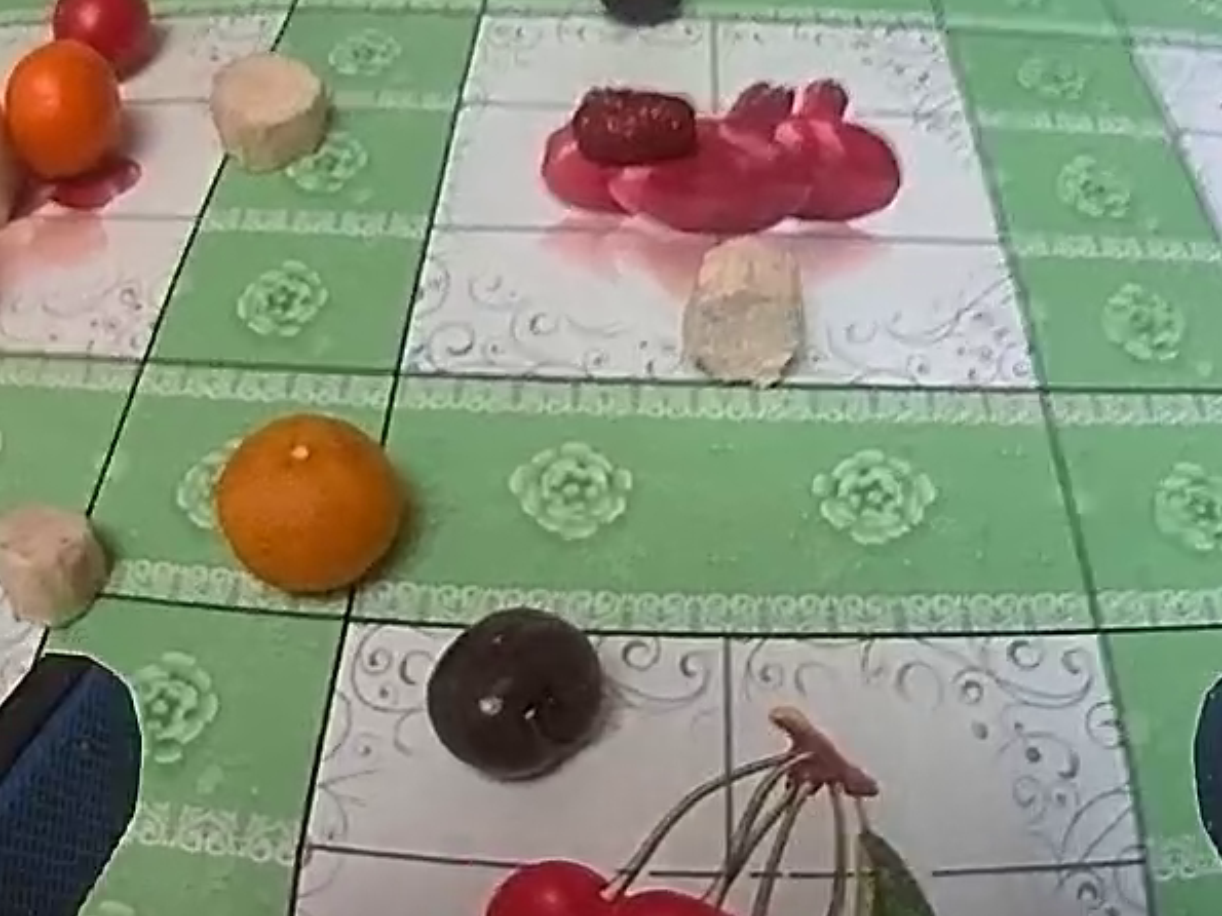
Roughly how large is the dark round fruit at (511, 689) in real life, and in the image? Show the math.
Real span ≈ 2.6 cm
Edge pixels: (458, 636), (574, 752)
Span in the image = √((574 - 458)² + (752 - 636)²) = 164 px
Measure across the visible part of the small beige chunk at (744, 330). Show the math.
Real span ≈ 2.9 cm
Edge pixels: (744, 237), (744, 383)
Span in the image = 383 - 237 = 146 px
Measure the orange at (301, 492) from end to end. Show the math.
Real span ≈ 3.1 cm
Edge pixels: (262, 425), (353, 579)
Span in the image = √((353 - 262)² + (579 - 425)²) = 179 px
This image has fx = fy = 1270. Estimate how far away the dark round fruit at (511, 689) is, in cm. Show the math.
Distance = focal length · real span / span in the image = 1270 · 2.6 / 164 = 20.1 cm
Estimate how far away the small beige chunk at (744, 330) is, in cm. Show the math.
Distance = focal length · real span / span in the image = 1270 · 2.9 / 146 = 25.2 cm
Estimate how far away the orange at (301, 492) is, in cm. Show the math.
Distance = focal length · real span / span in the image = 1270 · 3.1 / 179 = 22.0 cm
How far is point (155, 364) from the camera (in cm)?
25.8
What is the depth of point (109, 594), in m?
0.22
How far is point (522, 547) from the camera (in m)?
0.23
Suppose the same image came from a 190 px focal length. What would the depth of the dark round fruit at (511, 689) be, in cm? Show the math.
Distance = focal length · real span / span in the image = 190 · 2.6 / 164 = 3.0 cm
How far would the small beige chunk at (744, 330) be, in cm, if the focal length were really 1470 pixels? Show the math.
Distance = focal length · real span / span in the image = 1470 · 2.9 / 146 = 29.2 cm
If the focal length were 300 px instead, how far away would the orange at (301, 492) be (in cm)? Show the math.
Distance = focal length · real span / span in the image = 300 · 3.1 / 179 = 5.2 cm
